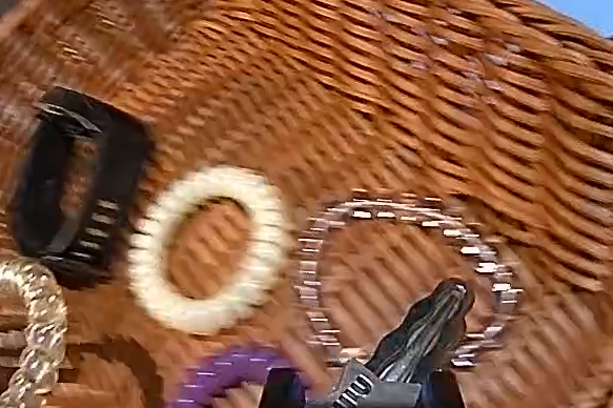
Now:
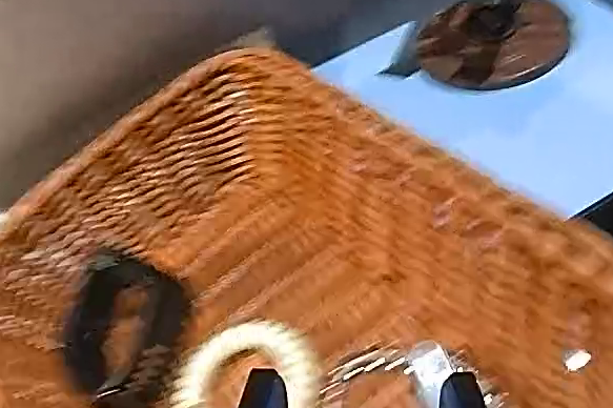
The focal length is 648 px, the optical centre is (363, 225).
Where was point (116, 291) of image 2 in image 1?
[69, 144]
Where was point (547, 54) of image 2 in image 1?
out of view
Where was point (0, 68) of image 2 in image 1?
out of view
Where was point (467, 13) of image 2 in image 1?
out of view
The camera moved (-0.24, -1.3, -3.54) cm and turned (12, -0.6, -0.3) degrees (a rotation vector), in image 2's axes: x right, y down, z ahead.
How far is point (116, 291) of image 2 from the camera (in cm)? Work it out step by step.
Same point in image 1: (69, 144)
Lens distortion: too large to triangulate
Estimated depth ≈ 27.5 cm
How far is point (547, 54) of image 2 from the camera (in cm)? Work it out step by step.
Same point in image 1: out of view, so can't triangulate
Estimated depth ≈ 33.6 cm
